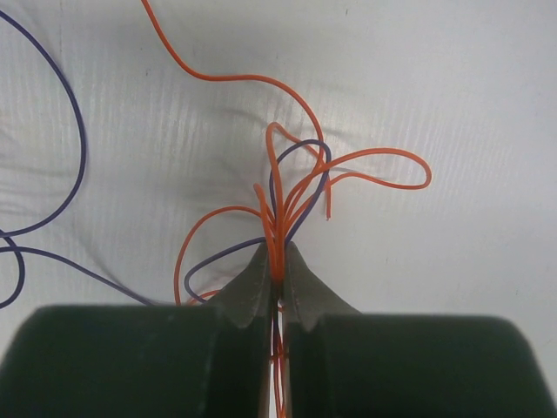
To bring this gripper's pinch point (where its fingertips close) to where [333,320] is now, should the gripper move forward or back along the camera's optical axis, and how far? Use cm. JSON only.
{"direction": "back", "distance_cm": 11.6}

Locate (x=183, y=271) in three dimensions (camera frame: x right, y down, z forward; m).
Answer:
(-0.048, 0.029, 0.168)

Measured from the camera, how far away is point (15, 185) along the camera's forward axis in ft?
0.480

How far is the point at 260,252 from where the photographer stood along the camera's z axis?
0.424 feet

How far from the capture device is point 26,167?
145 millimetres

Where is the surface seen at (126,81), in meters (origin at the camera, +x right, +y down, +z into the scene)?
(-0.064, -0.056, 0.142)

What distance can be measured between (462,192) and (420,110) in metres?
0.050

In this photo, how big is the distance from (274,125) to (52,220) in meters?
0.110

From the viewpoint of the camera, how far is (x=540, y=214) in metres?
0.190

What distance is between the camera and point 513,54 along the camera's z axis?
163mm

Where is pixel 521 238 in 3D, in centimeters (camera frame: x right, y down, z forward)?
(13.8, 1.4, 19.2)

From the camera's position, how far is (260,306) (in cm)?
8.1

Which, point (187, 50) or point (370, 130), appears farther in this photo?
point (370, 130)

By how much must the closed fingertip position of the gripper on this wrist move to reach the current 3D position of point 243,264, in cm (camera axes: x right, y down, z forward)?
(-1.7, 0.8, 2.2)

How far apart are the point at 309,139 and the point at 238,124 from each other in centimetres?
3.4

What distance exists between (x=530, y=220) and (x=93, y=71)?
23.3 cm

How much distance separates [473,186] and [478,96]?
0.046m

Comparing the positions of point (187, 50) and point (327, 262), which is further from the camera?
point (327, 262)

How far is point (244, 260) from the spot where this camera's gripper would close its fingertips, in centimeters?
2.8

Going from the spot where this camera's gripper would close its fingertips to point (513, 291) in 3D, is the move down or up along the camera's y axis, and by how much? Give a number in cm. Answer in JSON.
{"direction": "down", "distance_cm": 2.9}

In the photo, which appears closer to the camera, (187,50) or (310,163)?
(187,50)

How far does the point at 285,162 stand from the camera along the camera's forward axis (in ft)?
0.527

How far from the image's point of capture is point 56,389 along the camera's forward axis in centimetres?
3.0

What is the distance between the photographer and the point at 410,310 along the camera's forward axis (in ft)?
0.637

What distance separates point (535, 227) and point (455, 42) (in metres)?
0.114
